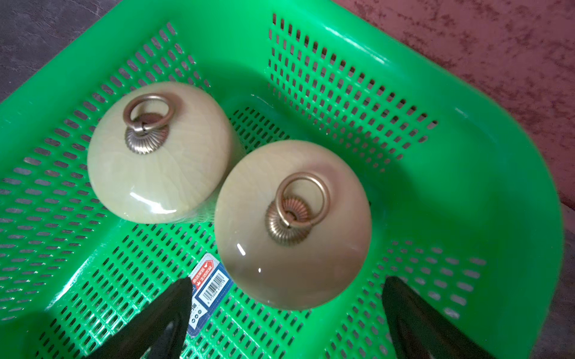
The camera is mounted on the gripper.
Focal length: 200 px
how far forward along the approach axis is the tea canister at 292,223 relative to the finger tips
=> Looks like 1.1 centimeters.
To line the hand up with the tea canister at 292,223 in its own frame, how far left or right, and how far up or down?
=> It's 0.3 centimeters to the right and 2.8 centimeters up.
